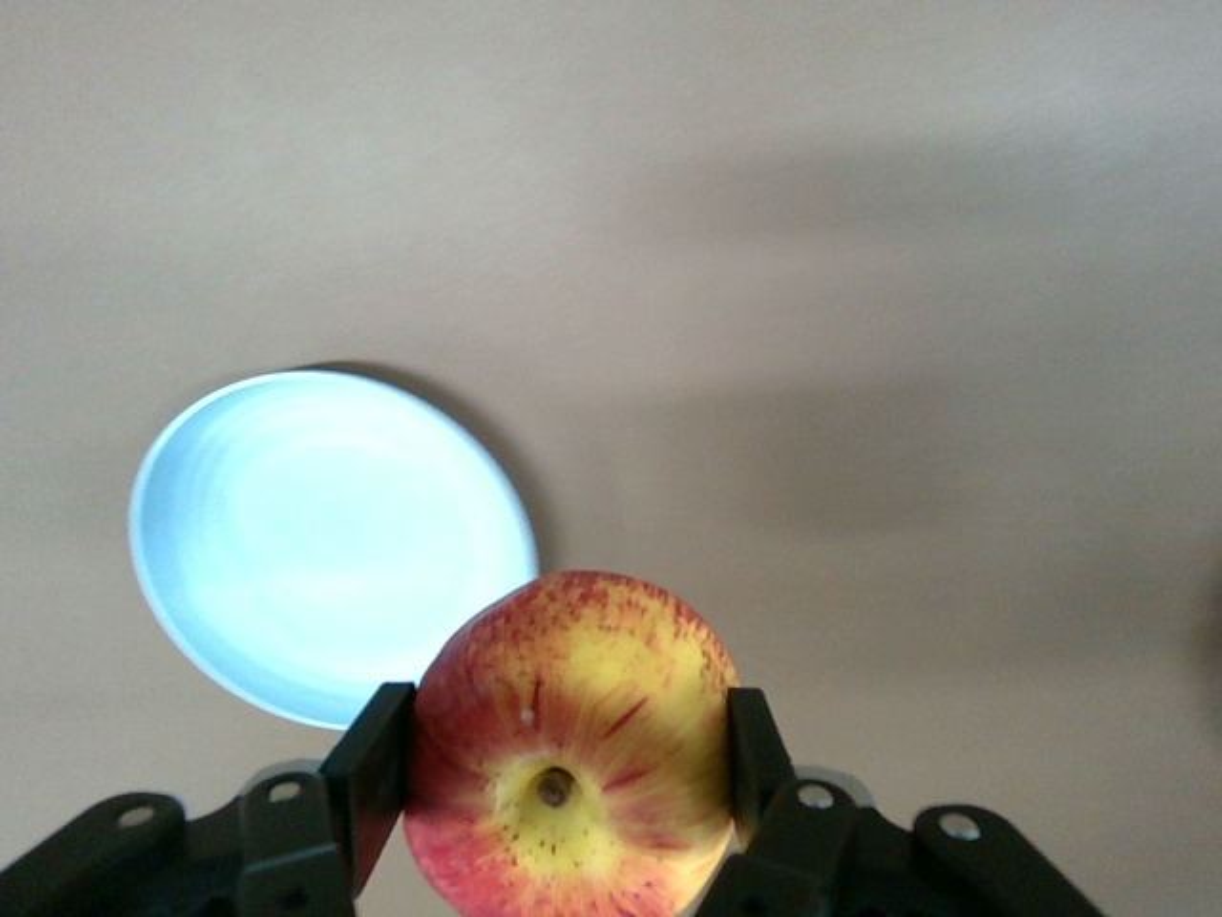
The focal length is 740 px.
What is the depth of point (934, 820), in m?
0.106
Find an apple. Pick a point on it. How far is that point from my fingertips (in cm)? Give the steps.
Where the fingertips would meet: at (570, 746), depth ~ 16.4 cm
Apple: at (569, 763), depth ~ 13.4 cm
Ahead = object depth - fingertip depth = 13.4 - 16.4 = -3.0 cm
Right of the fingertips ~ 0.2 cm
Down from the fingertips ~ -0.9 cm
Distance = sqrt(ahead**2 + right**2 + down**2) = sqrt((-3.0)**2 + 0.2**2 + (-0.9)**2) = 3.1 cm
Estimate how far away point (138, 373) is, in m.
0.359
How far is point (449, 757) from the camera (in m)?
0.137
